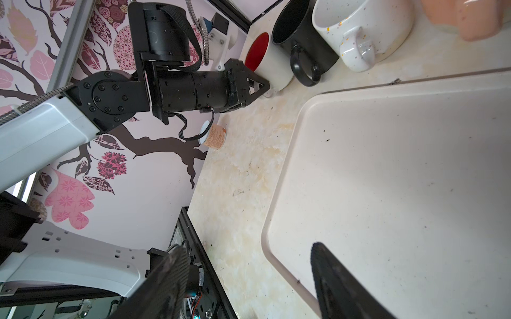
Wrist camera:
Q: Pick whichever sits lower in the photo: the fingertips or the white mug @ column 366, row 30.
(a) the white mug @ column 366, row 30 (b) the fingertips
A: b
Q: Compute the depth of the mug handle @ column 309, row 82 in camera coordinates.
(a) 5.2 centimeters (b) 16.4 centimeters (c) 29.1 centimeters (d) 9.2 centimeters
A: c
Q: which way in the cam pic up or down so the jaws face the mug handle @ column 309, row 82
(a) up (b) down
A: a
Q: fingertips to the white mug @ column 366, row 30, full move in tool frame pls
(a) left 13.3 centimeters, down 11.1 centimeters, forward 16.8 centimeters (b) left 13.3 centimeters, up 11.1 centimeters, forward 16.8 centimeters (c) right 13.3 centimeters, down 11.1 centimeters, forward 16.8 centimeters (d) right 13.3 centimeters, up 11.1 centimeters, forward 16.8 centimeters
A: d
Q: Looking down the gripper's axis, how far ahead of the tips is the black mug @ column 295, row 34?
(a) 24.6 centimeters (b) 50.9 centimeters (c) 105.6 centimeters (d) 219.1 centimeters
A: a
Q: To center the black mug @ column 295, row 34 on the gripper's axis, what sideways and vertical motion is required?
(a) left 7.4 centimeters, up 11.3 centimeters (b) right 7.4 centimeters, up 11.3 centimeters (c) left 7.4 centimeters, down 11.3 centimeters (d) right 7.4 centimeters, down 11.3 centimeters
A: b
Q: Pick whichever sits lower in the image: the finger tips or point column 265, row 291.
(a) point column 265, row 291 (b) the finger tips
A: a
